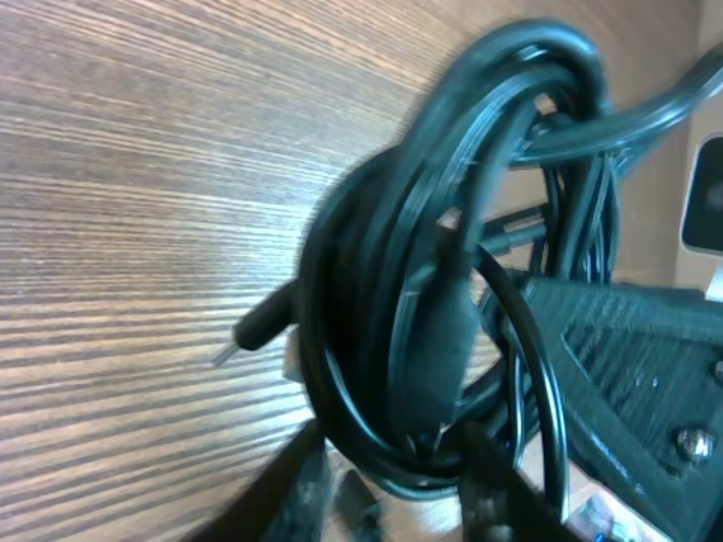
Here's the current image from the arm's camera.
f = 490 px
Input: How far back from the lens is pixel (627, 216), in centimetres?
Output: 56.9
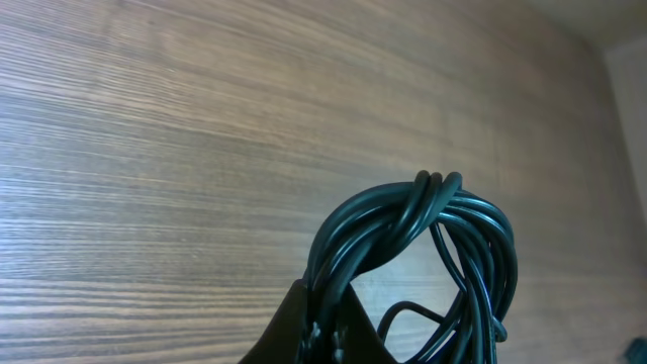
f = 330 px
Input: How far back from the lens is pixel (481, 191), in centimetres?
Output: 43.6
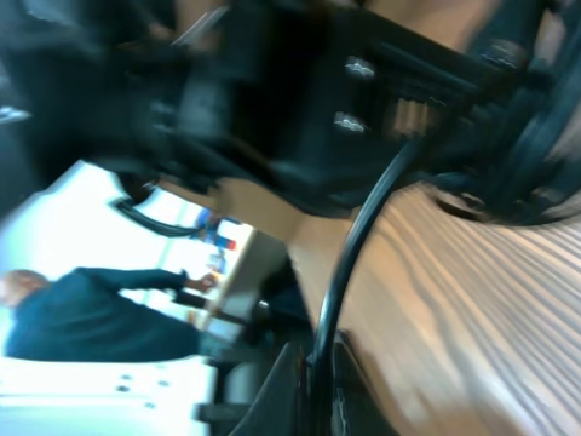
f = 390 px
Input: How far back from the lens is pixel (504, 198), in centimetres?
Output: 12.5
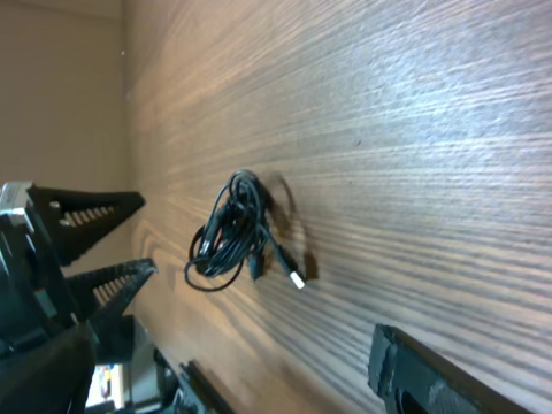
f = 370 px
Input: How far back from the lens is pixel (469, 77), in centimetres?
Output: 17.3
